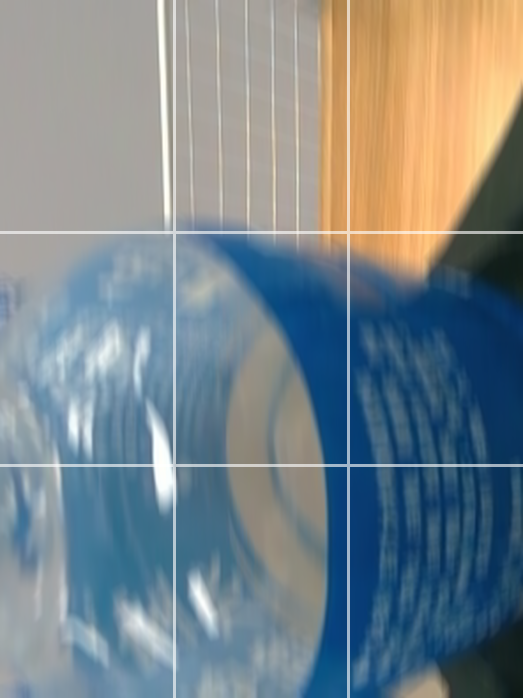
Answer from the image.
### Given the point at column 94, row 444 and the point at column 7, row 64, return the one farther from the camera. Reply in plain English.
Of the point at column 94, row 444 and the point at column 7, row 64, the one farther from the camera is the point at column 7, row 64.

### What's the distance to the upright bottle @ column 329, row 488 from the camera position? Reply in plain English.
The depth of the upright bottle @ column 329, row 488 is 6.0 cm.

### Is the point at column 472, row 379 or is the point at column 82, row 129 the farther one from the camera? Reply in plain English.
Comparing the point at column 472, row 379 with the point at column 82, row 129, the object at greater depth is the point at column 82, row 129.

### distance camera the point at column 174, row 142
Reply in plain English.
The point at column 174, row 142 appears at a camera distance of 24.8 cm.

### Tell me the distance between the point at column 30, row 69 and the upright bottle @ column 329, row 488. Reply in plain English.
The point at column 30, row 69 and the upright bottle @ column 329, row 488 are 54.9 cm apart.

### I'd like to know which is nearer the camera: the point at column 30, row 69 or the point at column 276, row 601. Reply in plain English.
Depth-wise, of the point at column 30, row 69 and the point at column 276, row 601, the nearer is the point at column 276, row 601.

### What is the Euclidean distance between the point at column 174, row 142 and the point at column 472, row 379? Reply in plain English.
Going straight from the point at column 174, row 142 to the point at column 472, row 379 covers 19.3 cm.

